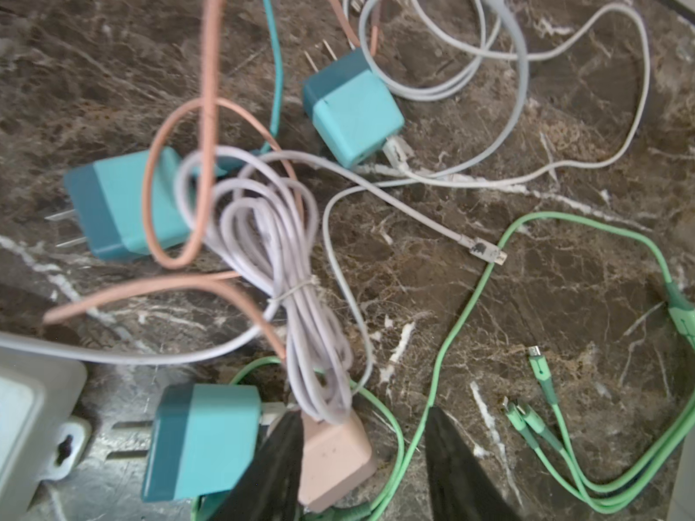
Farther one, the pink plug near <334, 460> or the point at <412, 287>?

the point at <412, 287>

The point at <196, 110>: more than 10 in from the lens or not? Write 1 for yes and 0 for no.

0

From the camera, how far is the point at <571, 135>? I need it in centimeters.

Estimated at 19.7 cm.

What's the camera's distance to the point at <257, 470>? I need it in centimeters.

It's about 7.0 cm away.

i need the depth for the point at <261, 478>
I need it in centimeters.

I'd say 6.7 cm.

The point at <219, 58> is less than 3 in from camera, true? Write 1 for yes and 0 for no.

0

